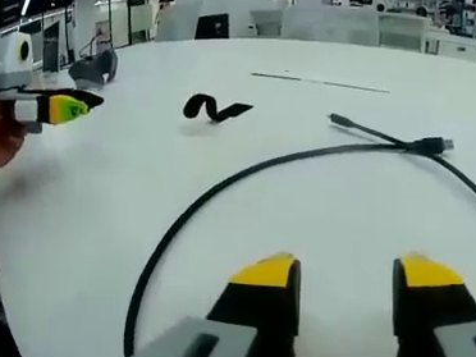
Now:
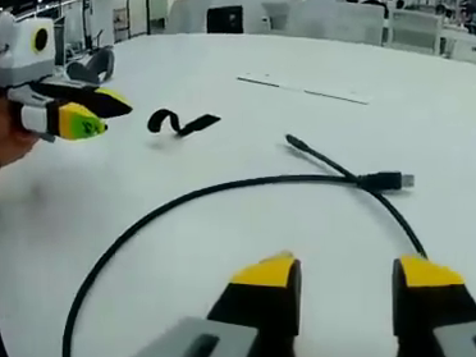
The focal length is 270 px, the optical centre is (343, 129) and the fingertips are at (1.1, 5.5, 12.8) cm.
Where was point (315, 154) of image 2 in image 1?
[362, 128]
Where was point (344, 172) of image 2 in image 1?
[393, 140]
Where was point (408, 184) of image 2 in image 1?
[449, 147]
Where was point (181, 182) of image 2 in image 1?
[224, 164]
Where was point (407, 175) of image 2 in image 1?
[448, 140]
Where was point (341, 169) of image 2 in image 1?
[389, 138]
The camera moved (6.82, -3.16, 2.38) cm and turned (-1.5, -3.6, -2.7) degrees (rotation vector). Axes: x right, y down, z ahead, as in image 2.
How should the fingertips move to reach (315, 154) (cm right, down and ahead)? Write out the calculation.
Match in image 1: (362, 128)
Lens distortion: small
With the camera's turn undone = (362, 128) rotated by (1.5, 3.6, 2.7) degrees = (379, 122)
Disparity in x = 379 - 315 = 64 px
Pixels from centre = 379 - 343 = 36 px
Depth = (focal length * move right - pixels from centre * move ahead) / disparity = (270 * 6.82 - 36 * 2.38) / 64 = (1841.4 - 85.68) / 64 = 1755.72 / 64 = 27.4 cm
Right of the camera = (x - centre x) * depth / focal length = (315 - 343) * 27.4 / 270 = -2.8 cm
Down from the camera = (y - centre y) * depth / focal length = (154 - 129) * 27.4 / 270 = 2.5 cm
From the fingertips = (right, down, depth) - fingertips = (-2.8, 2.5, 27.4) - (1.1, 5.5, 12.8) = (-3.9, -3.0, 14.6) cm
Would the fingertips close on that exact spot? no
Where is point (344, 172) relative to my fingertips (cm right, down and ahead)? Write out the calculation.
Match in image 1: (393, 140)
Lens distortion: small
With the camera's turn undone = (393, 140) rotated by (1.5, 3.6, 2.7) degrees = (410, 136)
Disparity in x = 410 - 344 = 66 px
Pixels from centre = 410 - 343 = 67 px
Depth = (focal length * move right - pixels from centre * move ahead) / disparity = (270 * 6.82 - 67 * 2.38) / 66 = (1841.4 - 159.46) / 66 = 1681.94 / 66 = 25.5 cm
Right of the camera = (x - centre x) * depth / focal length = (344 - 343) * 25.5 / 270 = 0.1 cm
Down from the camera = (y - centre y) * depth / focal length = (172 - 129) * 25.5 / 270 = 4.1 cm
From the fingertips = (right, down, depth) - fingertips = (0.1, 4.1, 25.5) - (1.1, 5.5, 12.8) = (-1.0, -1.4, 12.7) cm
Would the fingertips close on that exact spot? no
